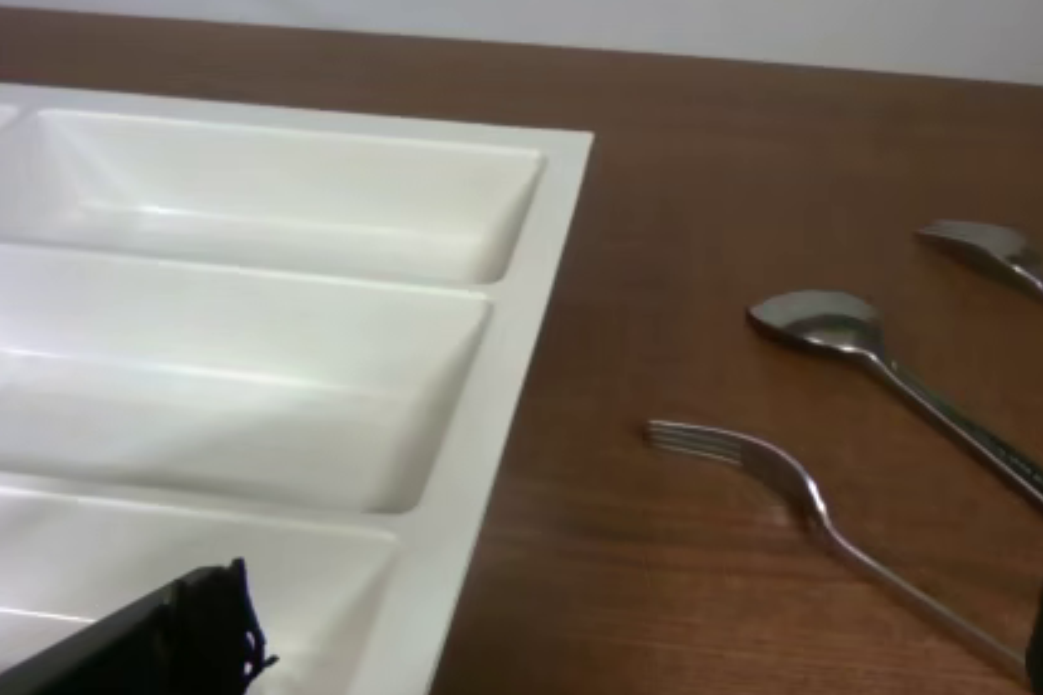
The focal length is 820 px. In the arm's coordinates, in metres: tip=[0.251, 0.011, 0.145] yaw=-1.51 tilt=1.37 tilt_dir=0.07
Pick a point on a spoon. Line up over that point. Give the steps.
Spoon: at (812, 318)
Spot straight below the gripper: below the picture
Offset right in the picture ≈ 0.072 m
Offset up in the picture ≈ 0.230 m
Picture right, in the arm's axes = (cos(yaw), sin(yaw)) = (cos(-1.51), sin(-1.51)) = (0.061, -0.998)
Picture up, in the arm's axes = (-sin(yaw), cos(yaw)) = (0.998, 0.061)
Move = offset right × picture right + offset up × picture up = 0.072 × (0.061, -0.998) + 0.230 × (0.998, 0.061) = (0.234, -0.058) m
New position = tip + move = (0.251, 0.011) + (0.234, -0.058) = (0.485, -0.047) m
Distance to move = √(0.234² + (-0.058)²) = 0.241 m
Lined up before moving (within 0.02 m)? 0.241 ≥ 0.02, so no
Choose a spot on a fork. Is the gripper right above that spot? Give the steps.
Fork: at (991, 248)
Spot straight below the gripper: below the picture
Offset right in the picture ≈ 0.169 m
Offset up in the picture ≈ 0.286 m
Picture right, in the arm's axes = (cos(yaw), sin(yaw)) = (cos(-1.51), sin(-1.51)) = (0.061, -0.998)
Picture up, in the arm's axes = (-sin(yaw), cos(yaw)) = (0.998, 0.061)
Move = offset right × picture right + offset up × picture up = 0.169 × (0.061, -0.998) + 0.286 × (0.998, 0.061) = (0.296, -0.151) m
New position = tip + move = (0.251, 0.011) + (0.296, -0.151) = (0.547, -0.140) m
Distance to move = √(0.296² + (-0.151)²) = 0.332 m
Lined up (within 0.02 m)? 0.332 ≥ 0.02, so no
